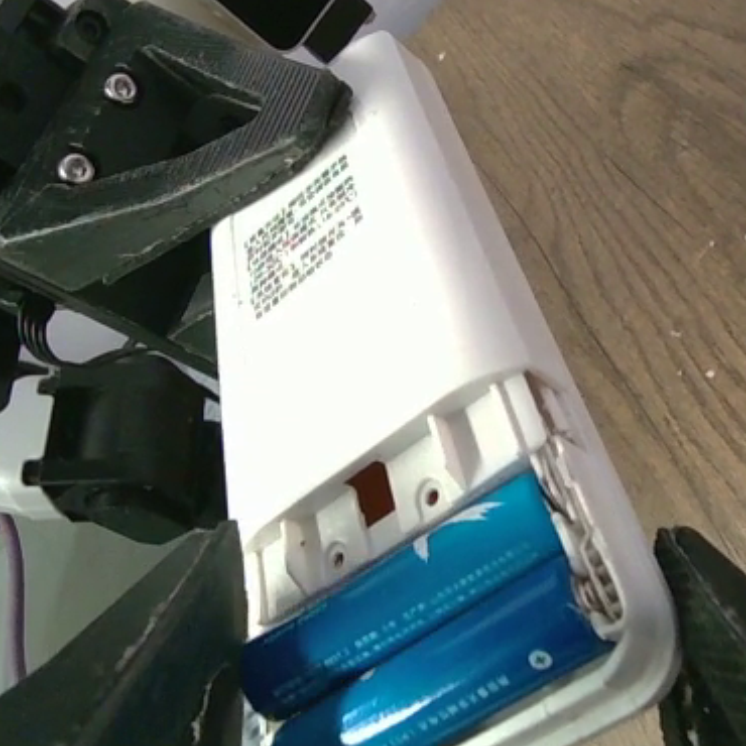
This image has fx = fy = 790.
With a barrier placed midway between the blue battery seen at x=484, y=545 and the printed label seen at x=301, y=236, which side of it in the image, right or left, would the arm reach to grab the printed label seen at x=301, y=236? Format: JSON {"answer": "left"}
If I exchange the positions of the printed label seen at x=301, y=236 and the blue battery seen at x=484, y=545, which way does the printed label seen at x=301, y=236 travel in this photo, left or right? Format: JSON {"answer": "right"}
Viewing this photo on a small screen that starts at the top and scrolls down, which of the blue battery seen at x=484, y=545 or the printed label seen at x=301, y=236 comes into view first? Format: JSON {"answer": "the printed label"}
